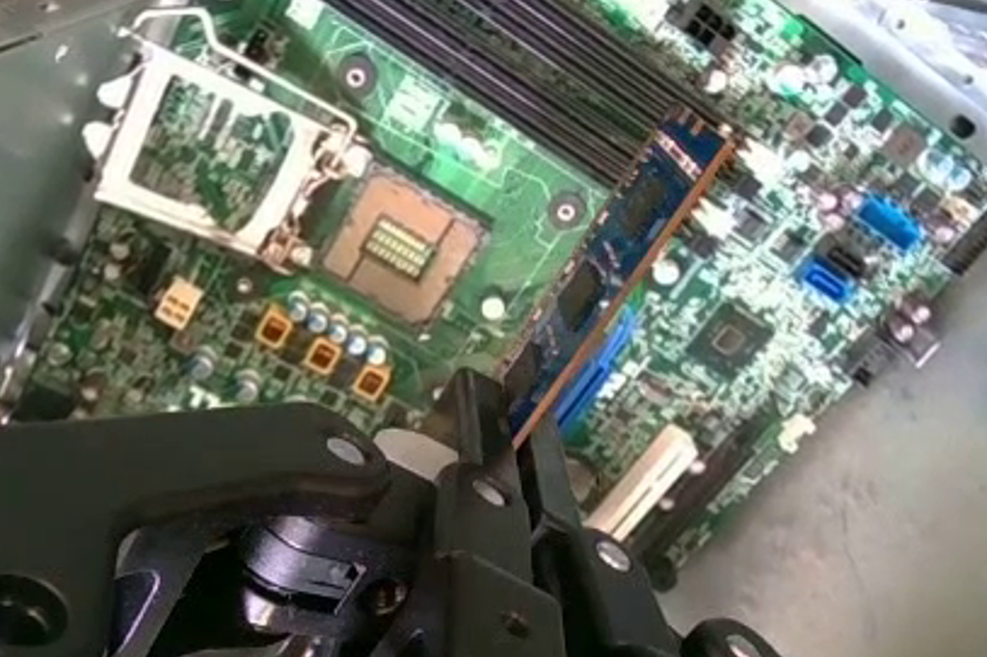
[request] Where along the depth axis is the processor chip @ (401, 246), counting from the camera (m)? Tell me briefly.
[reply] About 0.305 m.
[request] Depth to the motherboard, please. [m] Tell me briefly.
[reply] Maybe 0.285 m.
[request] I'm about to grab the processor chip @ (401, 246). How wide is it (m)? Tell me briefly.
[reply] It measures about 0.040 m.
